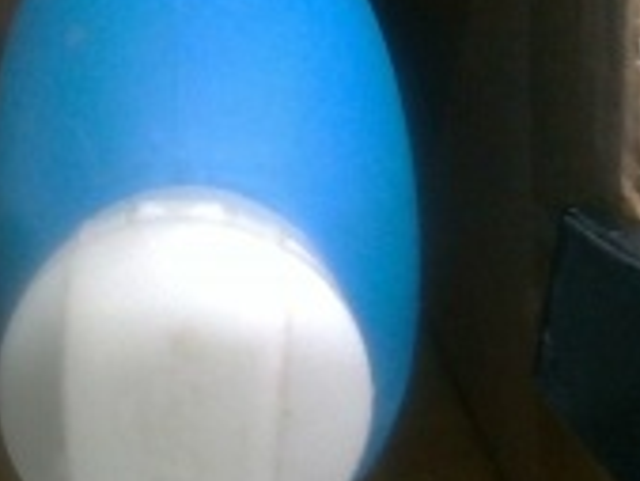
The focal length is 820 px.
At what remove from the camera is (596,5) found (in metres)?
0.105

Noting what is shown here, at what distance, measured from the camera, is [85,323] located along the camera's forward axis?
0.062m

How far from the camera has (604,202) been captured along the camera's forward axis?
0.095m

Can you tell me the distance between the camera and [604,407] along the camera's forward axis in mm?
92

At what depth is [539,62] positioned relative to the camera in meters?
0.108

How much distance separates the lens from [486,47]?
0.144 metres

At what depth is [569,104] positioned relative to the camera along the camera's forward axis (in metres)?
0.099

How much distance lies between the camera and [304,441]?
7.2 centimetres

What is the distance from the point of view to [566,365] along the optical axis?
0.317ft
